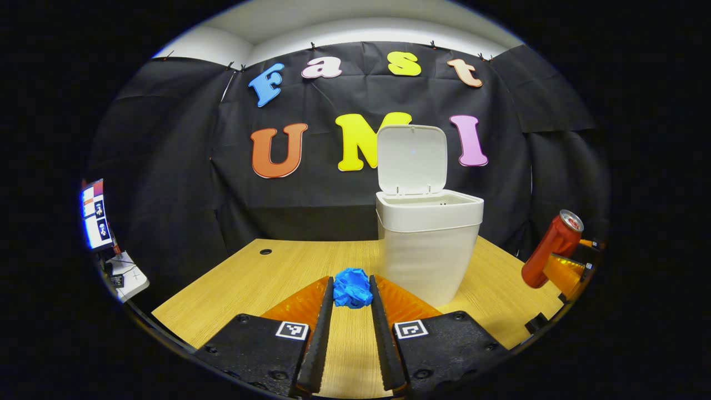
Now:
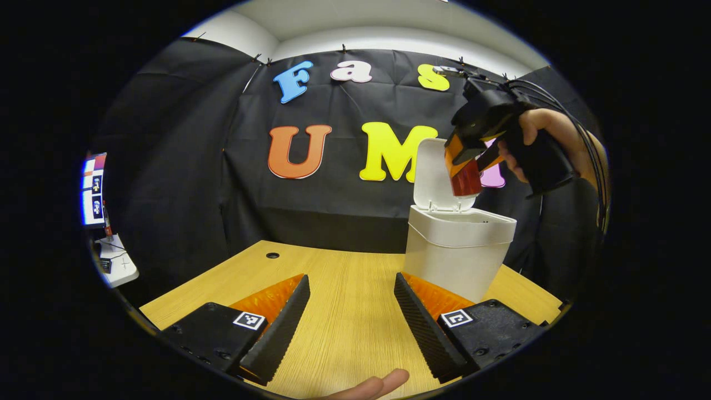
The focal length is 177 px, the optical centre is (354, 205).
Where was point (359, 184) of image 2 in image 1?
[339, 175]
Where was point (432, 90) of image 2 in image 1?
[404, 76]
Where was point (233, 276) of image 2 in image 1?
[231, 274]
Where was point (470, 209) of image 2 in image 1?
[442, 191]
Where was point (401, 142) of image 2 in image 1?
[375, 131]
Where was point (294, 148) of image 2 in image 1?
[274, 148]
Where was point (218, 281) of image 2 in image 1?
[218, 280]
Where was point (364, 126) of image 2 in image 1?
[338, 120]
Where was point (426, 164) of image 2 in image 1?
[389, 151]
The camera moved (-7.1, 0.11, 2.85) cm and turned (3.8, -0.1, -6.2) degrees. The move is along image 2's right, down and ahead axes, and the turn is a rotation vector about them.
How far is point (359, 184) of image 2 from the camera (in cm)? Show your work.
Match in image 1: (339, 175)
Lens distortion: small
Without the rotation = (339, 175) rotated by (-3.8, 0.1, 6.2) degrees = (342, 186)
Parallax in x = 342 - 359 = -17 px
Pixels from centre = 342 - 354 = -12 px
Depth = (focal length * move right - pixels from centre * move ahead) / parallax = (177 * (-7.1) - (-12) * 2.85) / (-17) = (-1256.7 - (-34.2)) / (-17) = -1222.5 / (-17) = 71.9 cm
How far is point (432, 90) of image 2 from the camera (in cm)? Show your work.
Match in image 1: (404, 76)
Lens distortion: too large to triangulate
Estimated depth ~ 69.1 cm
